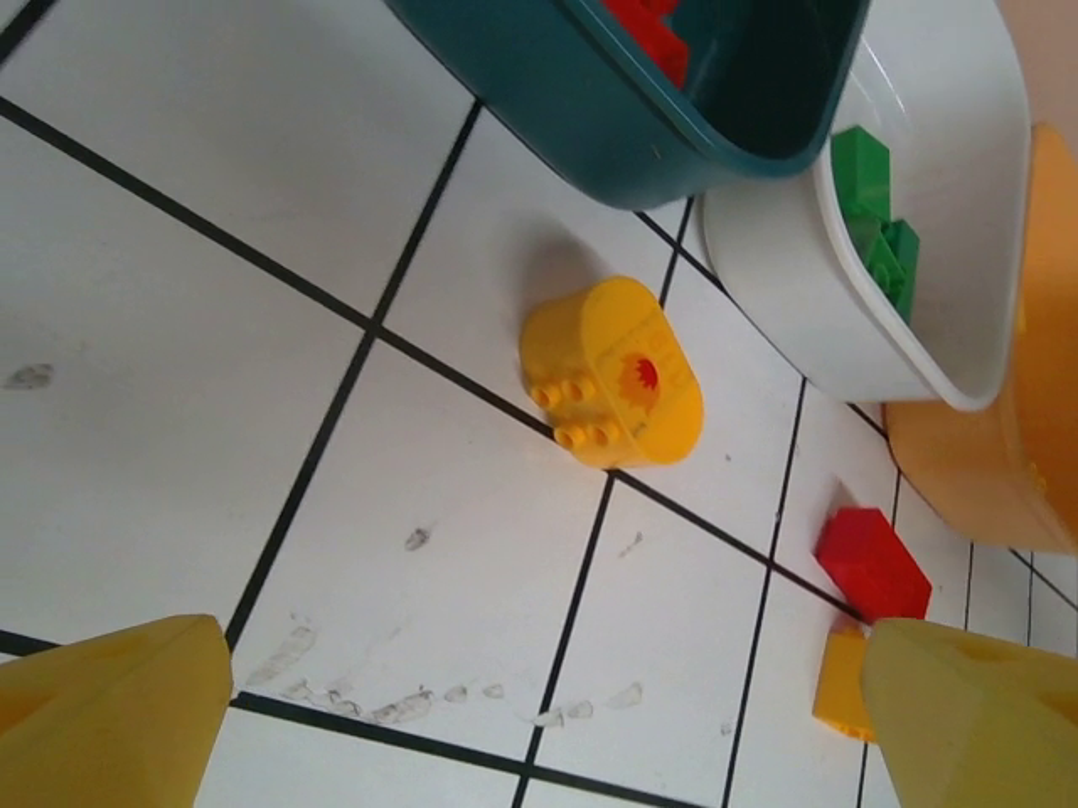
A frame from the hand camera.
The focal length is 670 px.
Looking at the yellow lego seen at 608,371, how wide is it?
approximately 0.048 m
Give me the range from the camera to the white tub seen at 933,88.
approximately 0.386 m
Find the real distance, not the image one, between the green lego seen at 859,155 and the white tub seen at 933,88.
approximately 0.136 m
